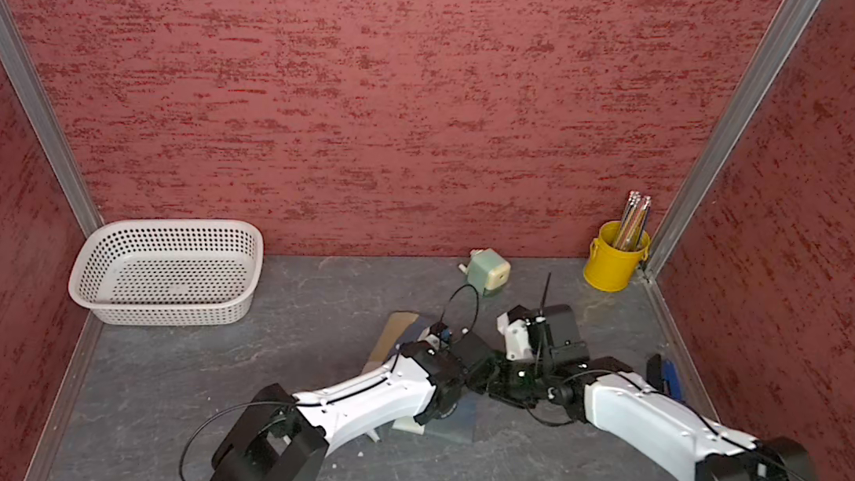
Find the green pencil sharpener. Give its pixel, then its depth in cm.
(486, 271), 112.6 cm
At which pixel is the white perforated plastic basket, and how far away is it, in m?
(196, 269), 1.211 m
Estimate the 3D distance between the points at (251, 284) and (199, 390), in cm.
21.6
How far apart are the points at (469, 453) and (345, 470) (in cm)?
21.3
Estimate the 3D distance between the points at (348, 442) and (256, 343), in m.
0.520
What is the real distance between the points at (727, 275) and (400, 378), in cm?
74.3
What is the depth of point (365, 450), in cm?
95.6
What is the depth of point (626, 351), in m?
1.096
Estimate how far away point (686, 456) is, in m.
0.516
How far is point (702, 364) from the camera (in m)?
1.115
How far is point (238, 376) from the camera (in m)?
1.047
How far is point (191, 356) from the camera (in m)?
1.080
